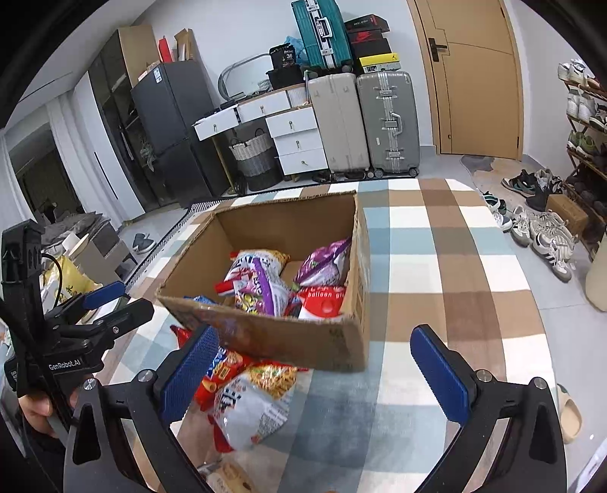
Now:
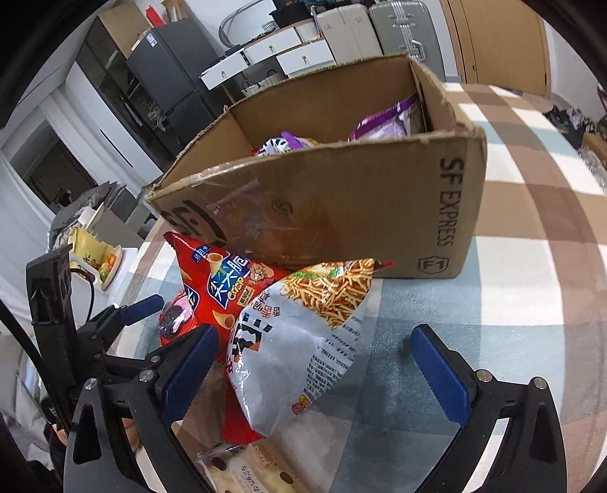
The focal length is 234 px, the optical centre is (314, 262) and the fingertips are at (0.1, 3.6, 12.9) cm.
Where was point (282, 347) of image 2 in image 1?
[246, 408]
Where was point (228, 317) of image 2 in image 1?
[212, 384]
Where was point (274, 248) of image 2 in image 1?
[243, 343]
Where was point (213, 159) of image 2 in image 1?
[202, 261]
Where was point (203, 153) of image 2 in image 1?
[194, 257]
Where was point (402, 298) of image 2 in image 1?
[324, 382]
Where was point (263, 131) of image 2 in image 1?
[241, 237]
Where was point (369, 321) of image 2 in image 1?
[302, 395]
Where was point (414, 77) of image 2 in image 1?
[355, 219]
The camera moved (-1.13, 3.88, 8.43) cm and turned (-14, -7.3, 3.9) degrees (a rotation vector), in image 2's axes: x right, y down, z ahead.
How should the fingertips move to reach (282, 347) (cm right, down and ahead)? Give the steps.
Same point in image 1: (246, 408)
Lens distortion: too large to triangulate
Depth ≈ 8.8 cm
Right of the camera ≈ -1.3 cm
Down from the camera ≈ 3.4 cm
Offset = (right, down, depth) - fingertips = (-1.3, 3.4, 8.8) - (0.1, 3.6, 12.9) = (-1.4, -0.2, -4.1) cm
Between the fingers? maybe
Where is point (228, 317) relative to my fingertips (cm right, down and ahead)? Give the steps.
Same point in image 1: (212, 384)
Lens distortion: too large to triangulate
Depth ≈ 13.9 cm
Right of the camera ≈ -5.5 cm
Down from the camera ≈ 3.5 cm
Offset = (right, down, depth) - fingertips = (-5.5, 3.5, 13.9) - (0.1, 3.6, 12.9) = (-5.6, -0.1, 1.0) cm
Between the fingers? no
